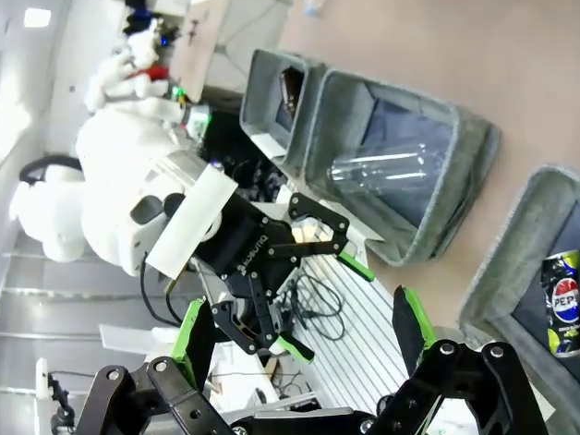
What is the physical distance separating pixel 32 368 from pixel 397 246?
326.9 cm

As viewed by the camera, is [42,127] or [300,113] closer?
[300,113]

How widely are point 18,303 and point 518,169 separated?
3833 mm

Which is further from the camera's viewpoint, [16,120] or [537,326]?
[16,120]

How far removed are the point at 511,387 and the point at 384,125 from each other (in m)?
0.54

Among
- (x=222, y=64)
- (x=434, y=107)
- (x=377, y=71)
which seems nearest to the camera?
(x=434, y=107)

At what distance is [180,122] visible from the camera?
1.86 m

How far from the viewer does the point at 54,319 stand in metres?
2.66

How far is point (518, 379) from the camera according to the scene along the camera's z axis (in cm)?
7.5

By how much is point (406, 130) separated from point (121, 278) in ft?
12.18

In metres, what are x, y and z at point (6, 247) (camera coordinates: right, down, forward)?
(-3.195, 0.325, 2.826)

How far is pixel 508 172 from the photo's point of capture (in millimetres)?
369

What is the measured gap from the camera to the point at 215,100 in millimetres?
1864

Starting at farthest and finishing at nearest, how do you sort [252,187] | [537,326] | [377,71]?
[252,187], [377,71], [537,326]

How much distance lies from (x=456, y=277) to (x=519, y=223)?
5.86 inches

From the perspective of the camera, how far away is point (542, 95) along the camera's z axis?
1.053ft

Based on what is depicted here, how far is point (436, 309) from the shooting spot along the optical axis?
456 millimetres

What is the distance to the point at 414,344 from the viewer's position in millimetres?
110

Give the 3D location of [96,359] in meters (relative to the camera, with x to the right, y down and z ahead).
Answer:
(-1.831, 1.333, 2.617)

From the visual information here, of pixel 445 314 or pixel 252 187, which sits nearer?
pixel 445 314

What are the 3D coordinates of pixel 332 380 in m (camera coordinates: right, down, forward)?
(0.116, 0.440, 0.837)

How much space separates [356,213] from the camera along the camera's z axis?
568mm

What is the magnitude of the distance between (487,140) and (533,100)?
0.09m
